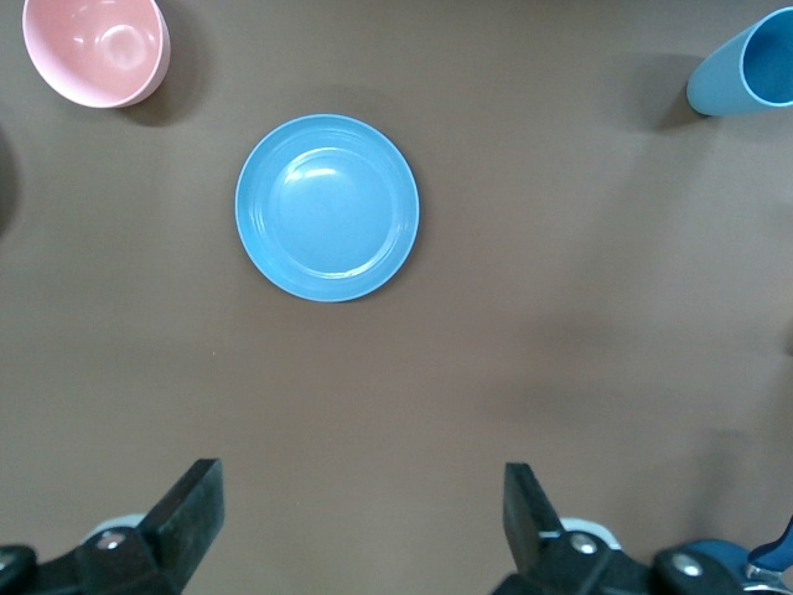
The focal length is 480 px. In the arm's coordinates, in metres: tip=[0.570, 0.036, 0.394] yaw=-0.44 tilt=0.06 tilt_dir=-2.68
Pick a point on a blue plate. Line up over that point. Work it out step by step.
Blue plate: at (326, 189)
Going straight down, the gripper lands at: (399, 295)
Error right in the picture: about -0.079 m
Error up in the picture: about 0.122 m
Picture right, in the arm's axes = (cos(yaw), sin(yaw)) = (cos(-0.44), sin(-0.44)) = (0.905, -0.426)
Picture up, in the arm's axes = (-sin(yaw), cos(yaw)) = (0.426, 0.905)
Move = error right * picture right + error up * picture up = -0.079 * (0.905, -0.426) + 0.122 * (0.426, 0.905) = (-0.020, 0.144) m
Target = tip + move = (0.570, 0.036) + (-0.020, 0.144) = (0.550, 0.180) m
Length of the move = sqrt((-0.020)^2 + 0.144^2) = 0.145 m
Lined up to begin with (within 0.02 m)? 0.145 >= 0.02, so no
